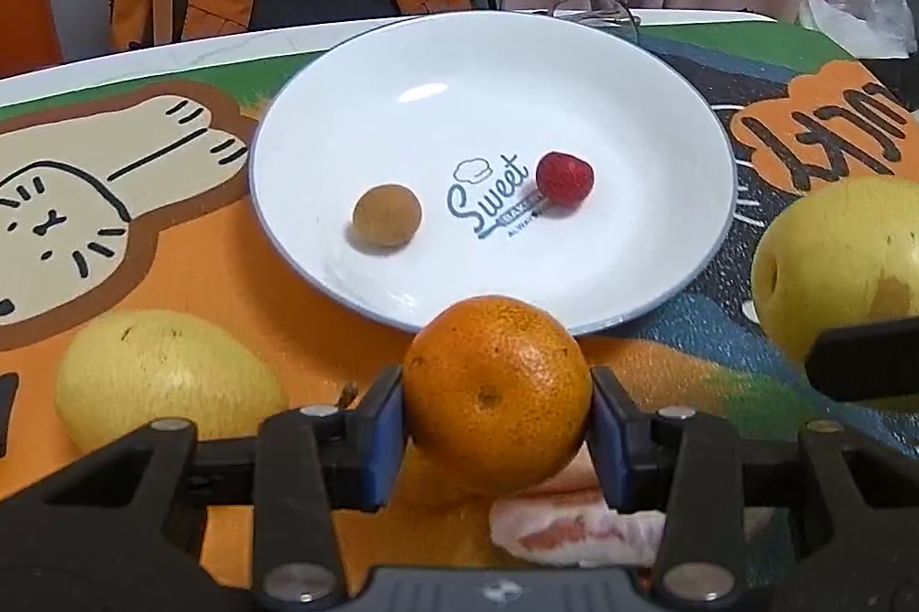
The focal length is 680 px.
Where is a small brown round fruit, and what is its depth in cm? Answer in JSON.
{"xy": [387, 215], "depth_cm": 27.4}
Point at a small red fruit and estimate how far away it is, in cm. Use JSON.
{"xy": [564, 178], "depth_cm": 29.2}
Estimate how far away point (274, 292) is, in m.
0.28
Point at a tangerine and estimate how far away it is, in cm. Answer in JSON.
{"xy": [498, 385], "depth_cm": 13.7}
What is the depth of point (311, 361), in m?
0.26
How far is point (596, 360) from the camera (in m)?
0.26
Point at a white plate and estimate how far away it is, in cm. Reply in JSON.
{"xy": [453, 107], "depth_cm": 34.6}
